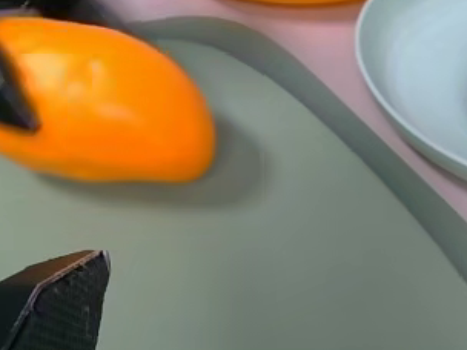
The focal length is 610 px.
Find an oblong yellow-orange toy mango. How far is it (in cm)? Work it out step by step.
Pixel: (122, 114)
Endpoints: (78, 178), (102, 28)
Size in the image = √((102 - 78)² + (178 - 28)²) = 152 px
Actual size ≈ 6.1 cm
Distance = focal length × actual size / size in the image = 610 × 6.1 / 152 = 24.5 cm
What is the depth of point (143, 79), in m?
0.24
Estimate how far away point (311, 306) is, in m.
0.23
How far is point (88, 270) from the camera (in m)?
0.09
